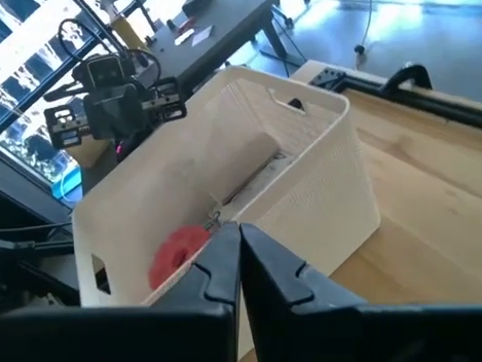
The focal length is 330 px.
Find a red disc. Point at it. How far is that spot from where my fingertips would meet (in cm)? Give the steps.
Where the fingertips would meet: pixel (244, 234), depth ~ 10.9 cm
Red disc: pixel (180, 249), depth ~ 54.4 cm
Forward = object depth - fingertip depth = 54.4 - 10.9 = 43.5 cm
Right of the fingertips ~ -6.3 cm
Down from the fingertips ~ 9.8 cm
Distance = sqrt(forward**2 + right**2 + down**2) = sqrt(43.5**2 + (-6.3)**2 + 9.8**2) = 45.0 cm
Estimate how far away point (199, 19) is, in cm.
112.0
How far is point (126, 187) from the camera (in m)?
0.575
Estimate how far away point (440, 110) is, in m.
0.517
